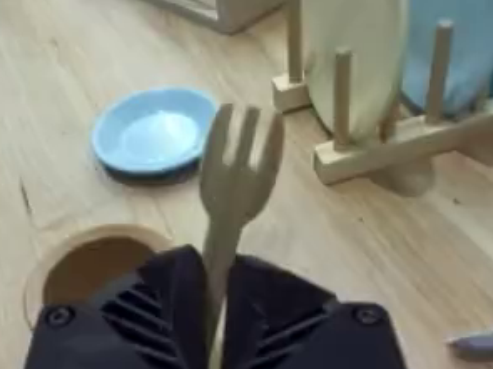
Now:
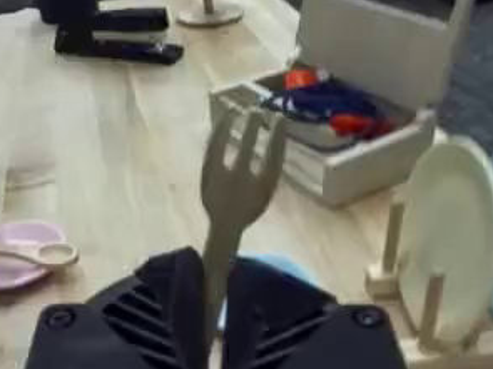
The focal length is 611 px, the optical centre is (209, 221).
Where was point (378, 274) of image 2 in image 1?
[285, 85]
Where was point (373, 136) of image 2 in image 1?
out of view
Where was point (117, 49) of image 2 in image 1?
out of view
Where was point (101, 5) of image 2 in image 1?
out of view
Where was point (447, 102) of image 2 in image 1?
out of view
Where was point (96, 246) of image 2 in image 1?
out of view
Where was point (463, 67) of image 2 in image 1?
out of view
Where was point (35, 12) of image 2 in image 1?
out of view
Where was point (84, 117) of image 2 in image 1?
out of view
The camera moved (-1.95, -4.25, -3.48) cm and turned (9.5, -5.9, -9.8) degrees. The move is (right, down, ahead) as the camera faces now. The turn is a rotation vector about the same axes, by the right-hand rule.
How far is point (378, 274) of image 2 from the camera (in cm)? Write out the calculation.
Match in image 1: (285, 85)
Lens distortion: small
Corrected for the turn = (285, 85) rotated by (-9.5, 5.9, 9.8) degrees = (361, 207)
Disparity in y = 207 - 274 = -67 px
Pixels from centre = 207 - 221 = -14 px
Depth = (focal length * move down - pixels from centre * move ahead) / disparity = (611 * (-4.25) - (-14) * (-3.48)) / (-67) = (-2596.75 - 48.72) / (-67) = -2645.47 / (-67) = 39.5 cm
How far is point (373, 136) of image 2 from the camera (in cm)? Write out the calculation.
Match in image 1: out of view, so can't triangulate
Depth by eye ≈ 50.4 cm
